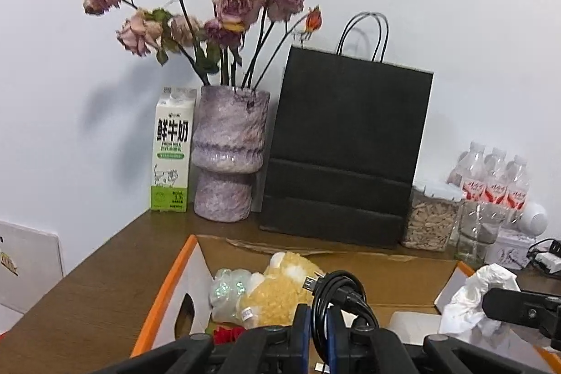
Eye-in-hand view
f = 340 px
Checking: how far is the black paper bag from my camera right now? -> 22.7 inches.
Checking: how far is the open cardboard box from my camera right now? -> 10.2 inches.
Checking: how far is the yellow plush toy from my camera right now? -> 11.6 inches.
Checking: how far is the milk carton from my camera right now? -> 22.7 inches.
How about the black paper bag, does it exceed 20 inches across? -> No.
